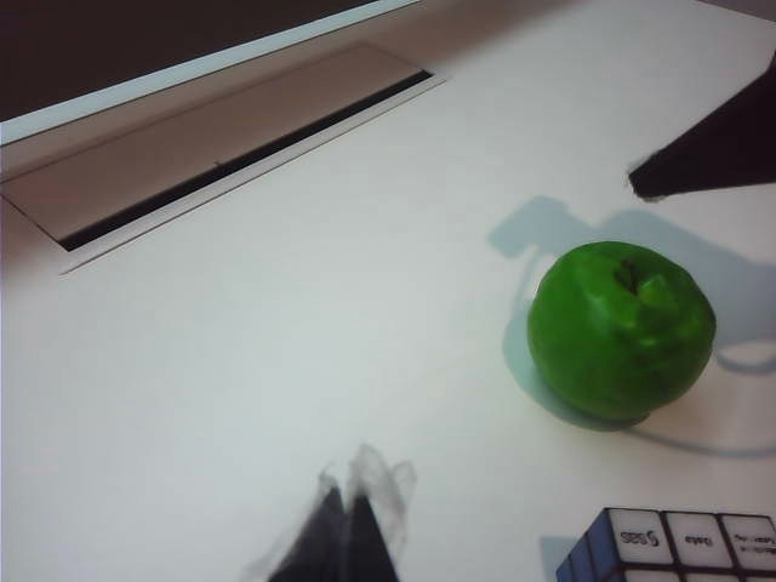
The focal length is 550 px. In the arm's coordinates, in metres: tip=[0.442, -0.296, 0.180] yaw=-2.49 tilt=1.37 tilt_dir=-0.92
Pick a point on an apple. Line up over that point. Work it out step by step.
Apple: pixel (623, 324)
Spot straight below the gripper: below the picture
Offset right in the picture ≈ 0.101 m
Offset up in the picture ≈ 0.117 m
Picture right, in the arm's axes = (cos(yaw), sin(yaw)) = (cos(-2.49), sin(-2.49)) = (-0.795, -0.606)
Picture up, in the arm's axes = (-sin(yaw), cos(yaw)) = (0.606, -0.795)
Move = offset right * picture right + offset up * picture up = 0.101 * (-0.795, -0.606) + 0.117 * (0.606, -0.795) = (-0.009, -0.154) m
Target = tip + move = (0.442, -0.296) + (-0.009, -0.154) = (0.433, -0.450) m
Distance to move = sqrt((-0.009)^2 + (-0.154)^2) = 0.154 m
Already lined up (within 0.02 m)? 0.154 >= 0.02, so no
